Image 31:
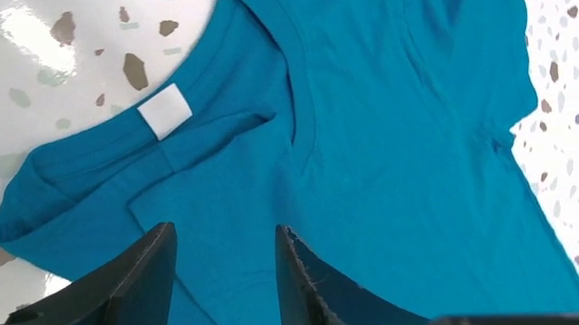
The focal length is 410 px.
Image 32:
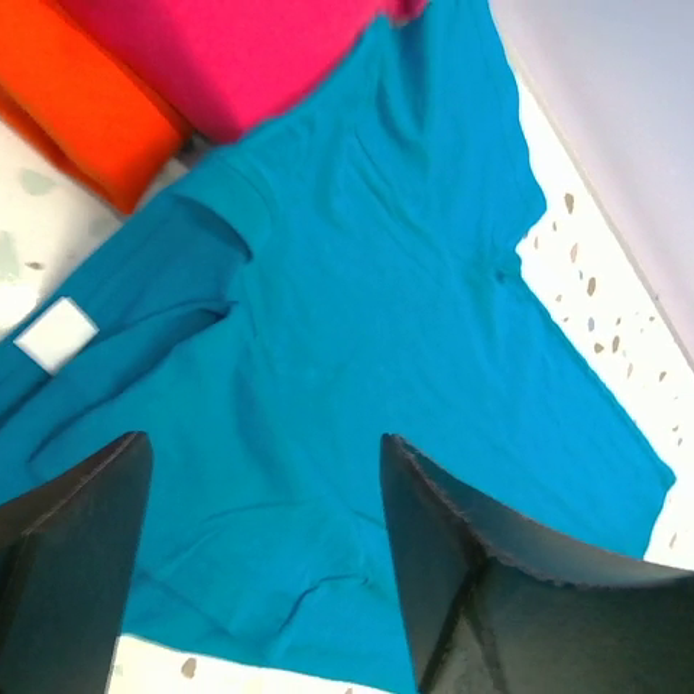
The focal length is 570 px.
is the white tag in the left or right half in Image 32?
left
